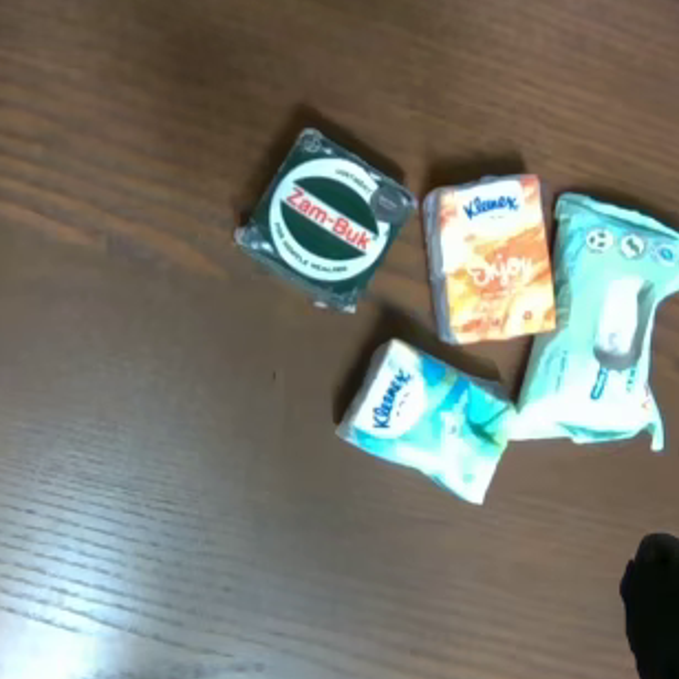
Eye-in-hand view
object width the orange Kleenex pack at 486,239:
5.4 cm
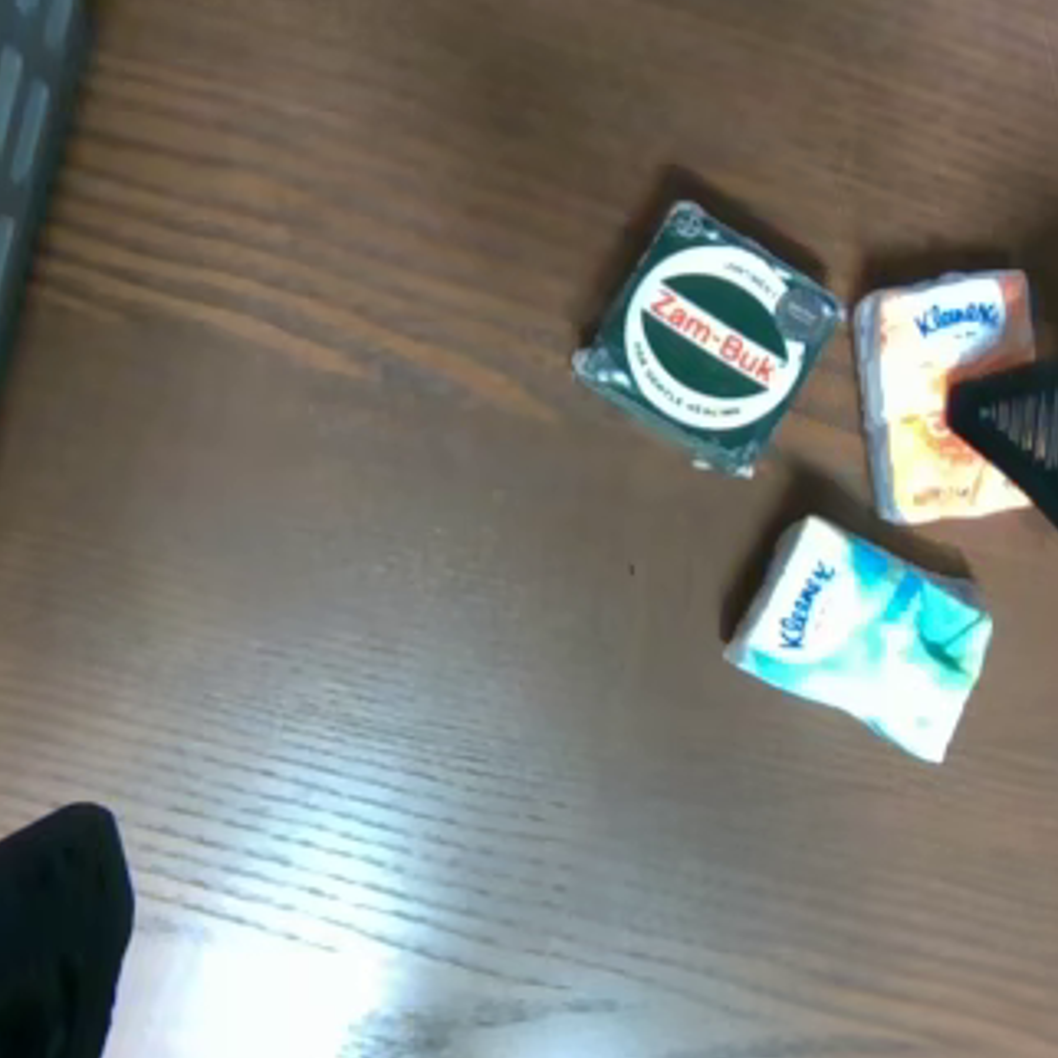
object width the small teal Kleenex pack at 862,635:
4.8 cm
